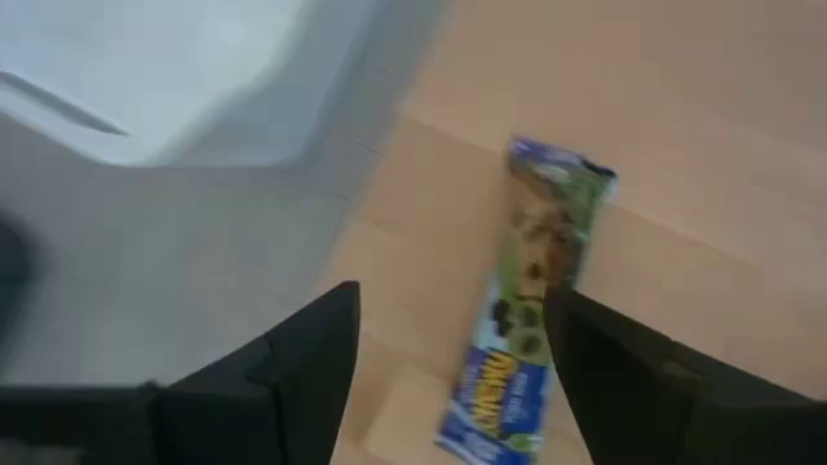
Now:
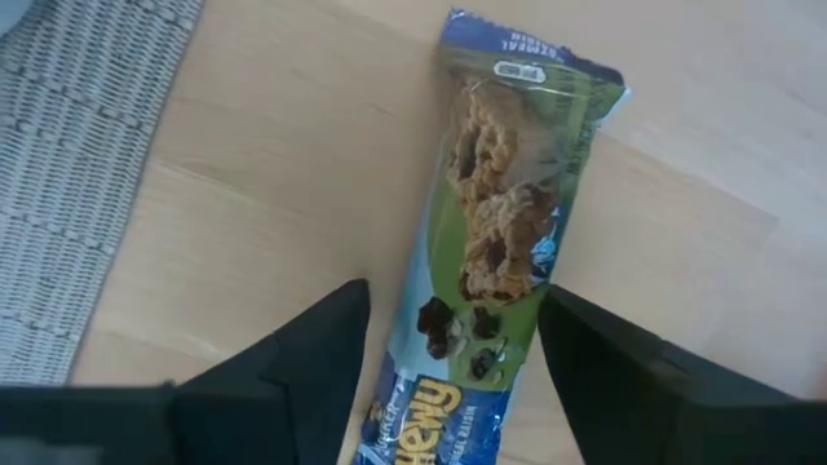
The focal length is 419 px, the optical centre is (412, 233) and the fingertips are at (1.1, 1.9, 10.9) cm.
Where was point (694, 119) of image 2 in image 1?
[680, 198]
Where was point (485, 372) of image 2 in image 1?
[532, 350]
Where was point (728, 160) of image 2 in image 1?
[708, 224]
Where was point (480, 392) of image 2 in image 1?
[528, 363]
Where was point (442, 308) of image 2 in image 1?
[504, 305]
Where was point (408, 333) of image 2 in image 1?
[482, 320]
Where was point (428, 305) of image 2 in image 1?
[496, 303]
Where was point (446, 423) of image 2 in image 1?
[507, 383]
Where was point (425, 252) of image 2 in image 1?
[496, 272]
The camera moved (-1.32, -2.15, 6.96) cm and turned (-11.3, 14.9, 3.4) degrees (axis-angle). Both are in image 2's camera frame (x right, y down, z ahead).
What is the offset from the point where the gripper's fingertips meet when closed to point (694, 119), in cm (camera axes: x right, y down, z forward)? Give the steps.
Same point in image 1: (680, 198)
Lens distortion: small
Without the rotation = (680, 198) rotated by (11.3, -14.9, -3.4) degrees = (548, 110)
Parallax in x = 548 - 694 = -146 px
Pixels from centre = 548 - 412 = 136 px
Depth = (focal length · move right - pixels from centre · move ahead) / parallax = (419 · (-1.32) - 136 · 6.96) / (-146) = (-553.08 - 946.56) / (-146) = -1499.64 / (-146) = 10.3 cm
Right of the camera = (x - centre x) · depth / focal length = (694 - 412) · 10.3 / 419 = 6.9 cm
Down from the camera = (y - centre y) · depth / focal length = (119 - 233) · 10.3 / 419 = -2.8 cm
Offset = (right, down, depth) - fingertips = (6.9, -2.8, 10.3) - (1.1, 1.9, 10.9) = (5.8, -4.7, -0.6) cm
Between the fingers? no
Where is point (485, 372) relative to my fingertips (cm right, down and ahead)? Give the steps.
Same point in image 1: (532, 350)
Lens distortion: small
Without the rotation = (532, 350) rotated by (11.3, -14.9, -3.4) degrees = (421, 258)
Parallax in y = 258 - 372 = -114 px
Pixels from centre = 258 - 233 = 25 px
Depth = (focal length · move down - pixels from centre · move ahead) / parallax = (419 · (-2.15) - 25 · 6.96) / (-114) = (-900.85 - 174) / (-114) = -1074.85 / (-114) = 9.4 cm
Right of the camera = (x - centre x) · depth / focal length = (485 - 412) · 9.4 / 419 = 1.6 cm
Down from the camera = (y - centre y) · depth / focal length = (372 - 233) · 9.4 / 419 = 3.1 cm
Offset = (right, down, depth) - fingertips = (1.6, 3.1, 9.4) - (1.1, 1.9, 10.9) = (0.5, 1.2, -1.5) cm
Between the fingers? yes
